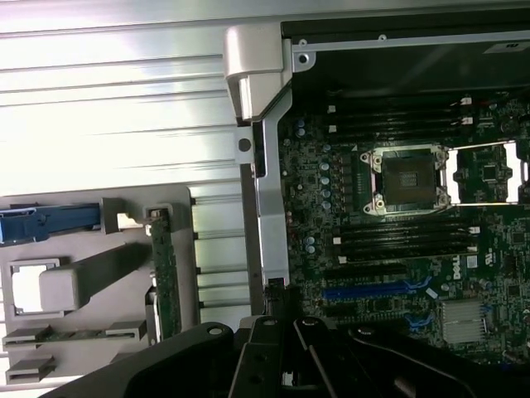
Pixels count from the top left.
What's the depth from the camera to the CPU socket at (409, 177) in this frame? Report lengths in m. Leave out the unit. 0.352
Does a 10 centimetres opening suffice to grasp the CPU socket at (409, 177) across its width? yep
